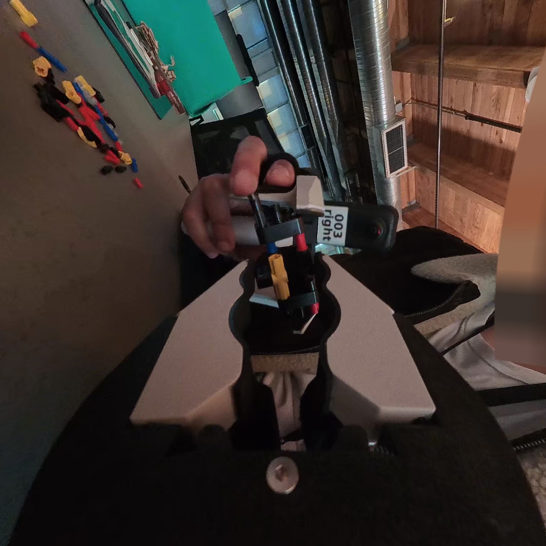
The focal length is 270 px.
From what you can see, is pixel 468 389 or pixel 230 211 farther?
pixel 230 211

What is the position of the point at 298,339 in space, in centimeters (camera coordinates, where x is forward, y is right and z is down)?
(35.1, 3.5, 8.9)

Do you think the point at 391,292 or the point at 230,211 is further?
the point at 391,292

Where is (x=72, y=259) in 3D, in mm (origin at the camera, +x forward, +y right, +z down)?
(160, -110, -6)

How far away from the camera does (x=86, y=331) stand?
14.3 centimetres

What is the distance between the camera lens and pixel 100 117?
29.0cm

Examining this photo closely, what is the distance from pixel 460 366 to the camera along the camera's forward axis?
1.013 feet

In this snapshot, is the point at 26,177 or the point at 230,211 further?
the point at 230,211

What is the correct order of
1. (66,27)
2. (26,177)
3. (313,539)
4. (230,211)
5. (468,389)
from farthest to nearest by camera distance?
(66,27) → (230,211) → (26,177) → (468,389) → (313,539)

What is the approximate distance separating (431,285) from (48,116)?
42.6 centimetres

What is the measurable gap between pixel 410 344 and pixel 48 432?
131 millimetres

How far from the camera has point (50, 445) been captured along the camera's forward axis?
0.101 meters

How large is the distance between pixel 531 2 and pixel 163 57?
3.034 metres

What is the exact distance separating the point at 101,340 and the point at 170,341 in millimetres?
88

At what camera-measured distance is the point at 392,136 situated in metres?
3.557

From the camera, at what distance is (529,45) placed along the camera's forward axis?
2.296 m

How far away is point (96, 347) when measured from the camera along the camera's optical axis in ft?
0.471

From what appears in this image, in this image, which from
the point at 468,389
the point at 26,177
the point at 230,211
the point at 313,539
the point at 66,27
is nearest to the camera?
the point at 313,539

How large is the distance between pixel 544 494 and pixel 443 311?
0.617ft

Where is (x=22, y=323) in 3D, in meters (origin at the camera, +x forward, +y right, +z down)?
(0.116, -0.100, 0.021)

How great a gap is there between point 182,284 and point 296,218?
0.567 feet

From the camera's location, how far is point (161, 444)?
58 millimetres

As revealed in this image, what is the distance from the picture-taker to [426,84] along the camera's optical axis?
357.5 centimetres
